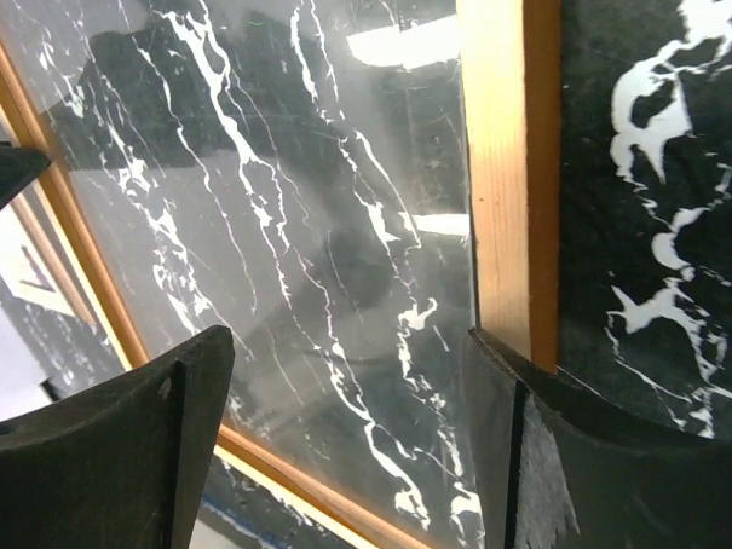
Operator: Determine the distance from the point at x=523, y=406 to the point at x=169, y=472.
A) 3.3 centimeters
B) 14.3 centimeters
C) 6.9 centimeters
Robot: C
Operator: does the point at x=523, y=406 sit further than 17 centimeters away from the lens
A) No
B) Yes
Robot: A
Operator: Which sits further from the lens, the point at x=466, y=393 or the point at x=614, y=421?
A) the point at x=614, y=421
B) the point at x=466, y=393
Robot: B
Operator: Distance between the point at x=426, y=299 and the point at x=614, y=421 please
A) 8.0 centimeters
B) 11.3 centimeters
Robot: B
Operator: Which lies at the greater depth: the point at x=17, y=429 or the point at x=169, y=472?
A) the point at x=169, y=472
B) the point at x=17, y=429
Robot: A
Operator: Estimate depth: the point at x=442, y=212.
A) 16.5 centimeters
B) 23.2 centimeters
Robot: A
